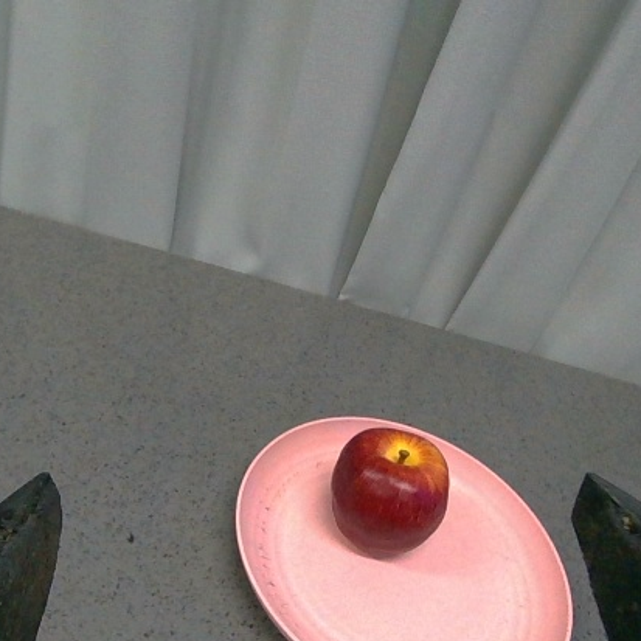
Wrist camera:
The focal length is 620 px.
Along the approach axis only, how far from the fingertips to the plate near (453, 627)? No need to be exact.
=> ~18 cm
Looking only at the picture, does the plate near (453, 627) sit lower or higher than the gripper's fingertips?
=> lower
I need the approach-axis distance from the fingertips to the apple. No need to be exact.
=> ~22 cm
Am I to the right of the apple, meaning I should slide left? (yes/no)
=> no
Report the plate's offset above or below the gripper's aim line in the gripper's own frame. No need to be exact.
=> down 26 cm
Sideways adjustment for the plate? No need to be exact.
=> right 11 cm
